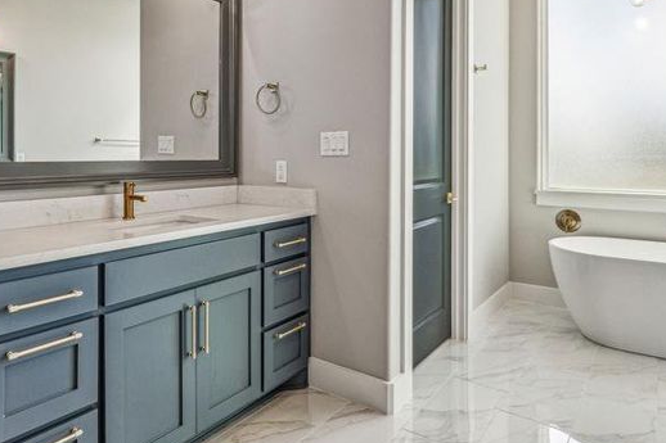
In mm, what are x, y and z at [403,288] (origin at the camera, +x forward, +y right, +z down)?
(2356, 320, 296)

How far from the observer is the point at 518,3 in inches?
147

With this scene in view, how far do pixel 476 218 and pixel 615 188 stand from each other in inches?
45.6

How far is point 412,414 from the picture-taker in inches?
91.0

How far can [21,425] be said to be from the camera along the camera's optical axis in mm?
1356

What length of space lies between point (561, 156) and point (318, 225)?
2.28m

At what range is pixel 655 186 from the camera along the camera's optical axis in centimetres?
348

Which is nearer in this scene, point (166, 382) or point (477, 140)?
point (166, 382)

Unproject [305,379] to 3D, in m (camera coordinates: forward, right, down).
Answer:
(2.52, -0.14, 0.75)

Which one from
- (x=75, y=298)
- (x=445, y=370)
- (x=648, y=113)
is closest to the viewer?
(x=75, y=298)

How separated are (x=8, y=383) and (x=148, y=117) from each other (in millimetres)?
1279

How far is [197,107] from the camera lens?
2.45 meters

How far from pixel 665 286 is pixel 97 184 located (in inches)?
115

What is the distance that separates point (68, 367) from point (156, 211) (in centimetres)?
93

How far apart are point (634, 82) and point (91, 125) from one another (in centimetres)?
350

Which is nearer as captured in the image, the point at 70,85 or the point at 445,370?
the point at 70,85

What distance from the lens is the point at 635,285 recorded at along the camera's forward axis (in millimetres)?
2859

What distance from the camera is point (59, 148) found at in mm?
1897

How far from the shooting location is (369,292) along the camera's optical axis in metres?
2.31

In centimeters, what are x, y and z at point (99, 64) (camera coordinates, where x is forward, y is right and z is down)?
(202, -100, -67)

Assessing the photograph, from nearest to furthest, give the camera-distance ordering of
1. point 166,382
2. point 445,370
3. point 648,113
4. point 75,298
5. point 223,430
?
1. point 75,298
2. point 166,382
3. point 223,430
4. point 445,370
5. point 648,113

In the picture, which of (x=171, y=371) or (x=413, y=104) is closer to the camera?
(x=171, y=371)

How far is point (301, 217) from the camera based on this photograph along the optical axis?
2368 millimetres
